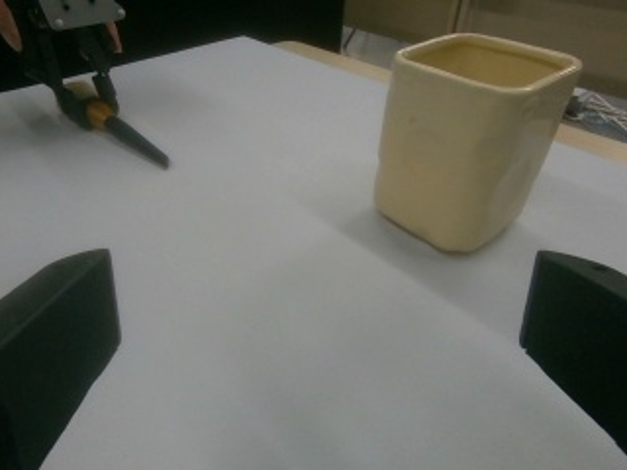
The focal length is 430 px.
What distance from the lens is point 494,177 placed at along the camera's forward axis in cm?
23.9

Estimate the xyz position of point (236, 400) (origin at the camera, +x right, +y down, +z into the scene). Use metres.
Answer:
(-0.036, 0.077, 0.195)

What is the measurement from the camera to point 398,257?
0.277 meters

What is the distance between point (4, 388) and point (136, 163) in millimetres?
335

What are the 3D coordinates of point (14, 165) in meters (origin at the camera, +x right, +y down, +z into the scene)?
(-0.258, -0.060, 0.346)

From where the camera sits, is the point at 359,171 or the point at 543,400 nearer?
the point at 543,400

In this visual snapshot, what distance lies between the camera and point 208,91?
0.484 meters

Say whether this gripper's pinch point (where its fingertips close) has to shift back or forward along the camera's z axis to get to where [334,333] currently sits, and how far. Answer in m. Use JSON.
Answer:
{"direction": "forward", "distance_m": 0.115}

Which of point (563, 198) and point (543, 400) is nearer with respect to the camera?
point (543, 400)

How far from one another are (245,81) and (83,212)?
0.284 meters

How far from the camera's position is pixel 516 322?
24.0 cm

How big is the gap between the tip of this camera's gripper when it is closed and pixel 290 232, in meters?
0.180

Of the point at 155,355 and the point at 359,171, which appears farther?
the point at 359,171

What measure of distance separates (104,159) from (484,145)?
302 millimetres

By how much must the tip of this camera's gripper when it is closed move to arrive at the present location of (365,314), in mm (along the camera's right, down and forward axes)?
(29, 37, 127)

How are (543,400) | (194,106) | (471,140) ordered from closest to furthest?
(543,400) → (471,140) → (194,106)

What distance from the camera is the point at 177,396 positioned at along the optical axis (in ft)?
0.641

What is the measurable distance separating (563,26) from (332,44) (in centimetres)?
67.2

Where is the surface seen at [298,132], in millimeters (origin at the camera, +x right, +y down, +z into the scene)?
(-15, -99, 410)

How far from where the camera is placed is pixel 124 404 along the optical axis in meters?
0.190

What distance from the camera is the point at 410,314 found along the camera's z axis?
241 mm

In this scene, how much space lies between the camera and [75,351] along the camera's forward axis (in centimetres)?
6.9

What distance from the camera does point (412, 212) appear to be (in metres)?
0.279

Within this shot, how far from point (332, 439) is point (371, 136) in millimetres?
293

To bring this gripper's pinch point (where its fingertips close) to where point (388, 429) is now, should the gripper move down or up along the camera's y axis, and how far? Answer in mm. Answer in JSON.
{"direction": "down", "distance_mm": 79}

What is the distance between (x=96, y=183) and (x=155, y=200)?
0.192ft

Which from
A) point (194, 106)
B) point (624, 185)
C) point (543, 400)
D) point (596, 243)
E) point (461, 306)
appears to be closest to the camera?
point (543, 400)
